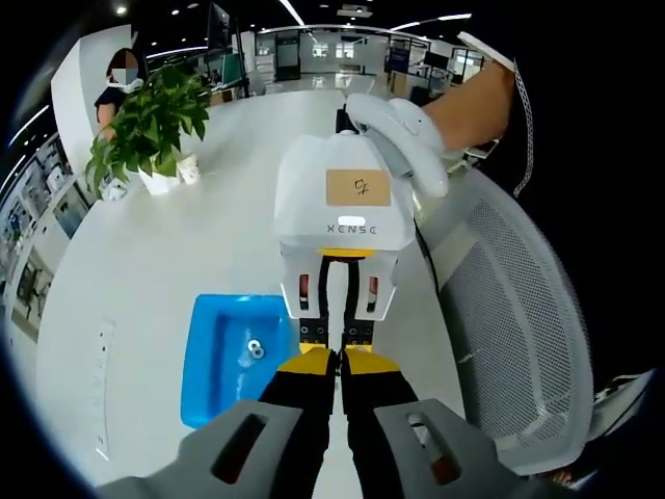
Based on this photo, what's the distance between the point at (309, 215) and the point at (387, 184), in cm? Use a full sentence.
The straight-line distance between the point at (309, 215) and the point at (387, 184) is 3 centimeters.
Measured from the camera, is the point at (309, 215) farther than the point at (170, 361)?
No
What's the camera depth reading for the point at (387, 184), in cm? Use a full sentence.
From the lens, the point at (387, 184) is about 8 centimeters away.
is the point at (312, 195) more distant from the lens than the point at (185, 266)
No
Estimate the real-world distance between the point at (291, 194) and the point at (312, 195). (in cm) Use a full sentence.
The point at (291, 194) and the point at (312, 195) are 1 centimeter apart.
